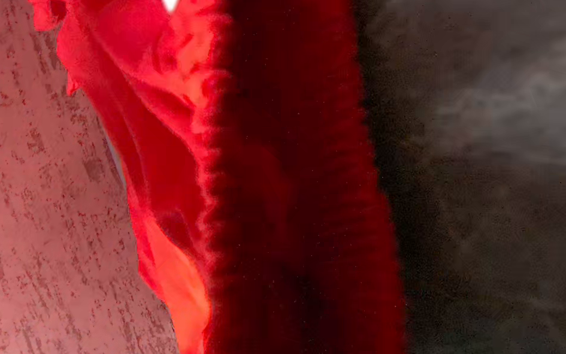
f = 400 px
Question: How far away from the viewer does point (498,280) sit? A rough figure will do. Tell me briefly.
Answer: Looks like 71 mm.

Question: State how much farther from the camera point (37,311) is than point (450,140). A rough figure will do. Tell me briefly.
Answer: Something like 629 mm.

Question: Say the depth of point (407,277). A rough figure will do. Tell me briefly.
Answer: 93 mm.

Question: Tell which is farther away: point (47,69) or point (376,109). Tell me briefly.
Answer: Point (47,69), it's more distant.

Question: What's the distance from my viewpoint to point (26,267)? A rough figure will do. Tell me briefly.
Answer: 694 mm, roughly.

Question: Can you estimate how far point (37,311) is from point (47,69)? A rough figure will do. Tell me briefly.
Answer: They're about 400 mm apart.

